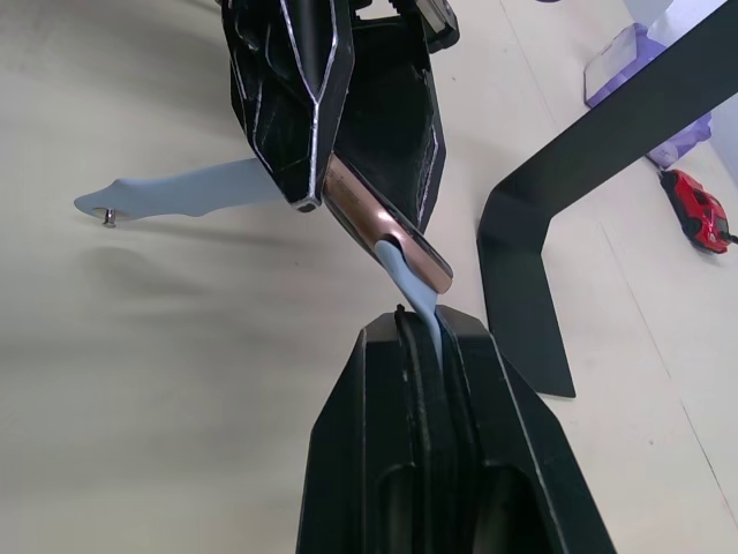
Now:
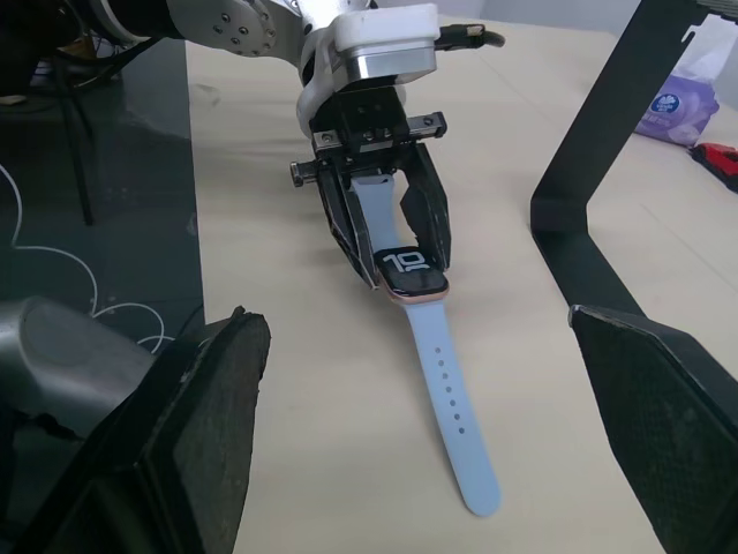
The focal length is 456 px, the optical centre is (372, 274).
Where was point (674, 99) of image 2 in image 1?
hidden
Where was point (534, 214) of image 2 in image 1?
[488, 210]
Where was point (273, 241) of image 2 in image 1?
[80, 151]
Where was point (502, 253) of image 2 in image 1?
hidden
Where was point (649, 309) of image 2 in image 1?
[577, 375]
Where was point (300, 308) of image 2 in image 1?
[81, 291]
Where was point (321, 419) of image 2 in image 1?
[39, 526]
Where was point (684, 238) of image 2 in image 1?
[632, 283]
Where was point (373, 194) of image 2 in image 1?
hidden
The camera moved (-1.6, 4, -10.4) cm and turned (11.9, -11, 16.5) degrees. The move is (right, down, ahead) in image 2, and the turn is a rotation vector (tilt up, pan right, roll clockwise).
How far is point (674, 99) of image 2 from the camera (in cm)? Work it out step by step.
In image 1: hidden, so can't triangulate
Depth by eye ≈ 52.5 cm
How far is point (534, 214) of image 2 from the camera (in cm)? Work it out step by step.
In image 1: (488, 210)
Lens distortion: small
Without the rotation = (488, 210) rotated by (-11.9, 11, -16.5) degrees = (573, 258)
Shift in y = 258 − 214 = 44 px
Pixels from centre = 258 − 274 = -16 px
Depth = (focal length × move down − pixels from centre × move ahead) / shift = (456 × 4 − (-16) × (-10.4)) / 44 = (1824 − 166.4) / 44 = 1657.6 / 44 = 37.7 cm
